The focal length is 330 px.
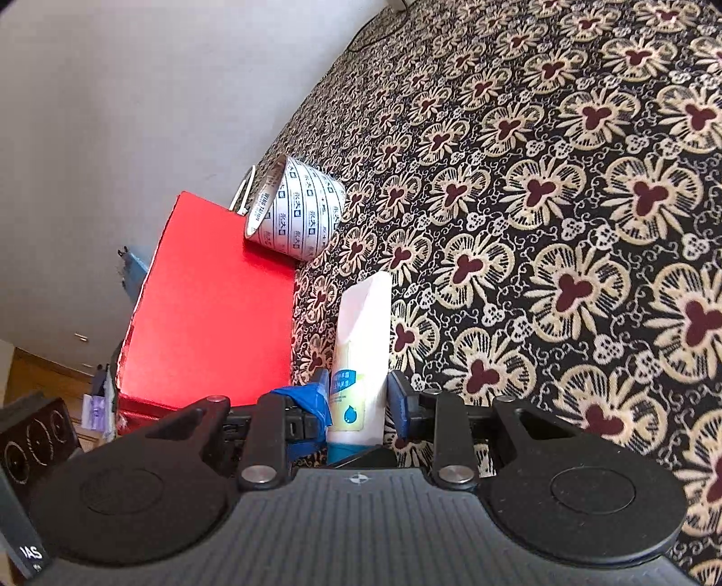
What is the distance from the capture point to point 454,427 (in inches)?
2.88

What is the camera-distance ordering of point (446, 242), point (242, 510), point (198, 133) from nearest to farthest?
1. point (242, 510)
2. point (446, 242)
3. point (198, 133)

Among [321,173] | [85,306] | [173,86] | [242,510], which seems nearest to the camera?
[242,510]

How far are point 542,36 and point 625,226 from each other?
0.136m

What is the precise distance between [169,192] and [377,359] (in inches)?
31.28

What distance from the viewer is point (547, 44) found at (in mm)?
127

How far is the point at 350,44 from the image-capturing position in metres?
0.450

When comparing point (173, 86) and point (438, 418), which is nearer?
point (438, 418)

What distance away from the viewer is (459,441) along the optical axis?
67 millimetres

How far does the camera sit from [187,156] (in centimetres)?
63.3

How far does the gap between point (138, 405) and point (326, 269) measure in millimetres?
162

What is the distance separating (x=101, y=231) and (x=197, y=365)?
0.914 meters

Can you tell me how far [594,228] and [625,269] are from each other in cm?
2.0

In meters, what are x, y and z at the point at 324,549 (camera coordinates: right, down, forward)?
(-0.005, 0.038, 0.039)

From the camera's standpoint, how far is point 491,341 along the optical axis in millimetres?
120

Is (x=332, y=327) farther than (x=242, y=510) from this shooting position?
Yes

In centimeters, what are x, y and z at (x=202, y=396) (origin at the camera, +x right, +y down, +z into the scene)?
(-10.3, 6.6, 19.5)

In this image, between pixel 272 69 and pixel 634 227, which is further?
pixel 272 69

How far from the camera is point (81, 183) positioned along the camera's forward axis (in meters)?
0.622

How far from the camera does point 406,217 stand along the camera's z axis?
0.187 meters

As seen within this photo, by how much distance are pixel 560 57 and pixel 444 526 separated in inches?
7.84

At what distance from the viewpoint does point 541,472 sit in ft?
0.168

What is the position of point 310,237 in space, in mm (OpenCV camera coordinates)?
(-38, -43, 247)
